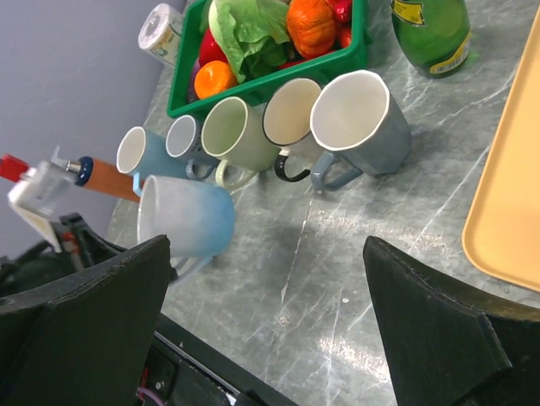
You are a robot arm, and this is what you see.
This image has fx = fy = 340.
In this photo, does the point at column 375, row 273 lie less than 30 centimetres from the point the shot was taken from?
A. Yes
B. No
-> A.
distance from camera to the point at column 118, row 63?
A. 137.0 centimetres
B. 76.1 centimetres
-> B.
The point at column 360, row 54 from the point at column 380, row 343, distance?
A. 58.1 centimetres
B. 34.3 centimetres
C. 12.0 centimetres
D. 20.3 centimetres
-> B.
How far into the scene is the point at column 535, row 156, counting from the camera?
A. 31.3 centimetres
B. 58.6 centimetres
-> A.
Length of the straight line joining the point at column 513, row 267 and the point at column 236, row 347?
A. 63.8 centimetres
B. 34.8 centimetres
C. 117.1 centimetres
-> B.
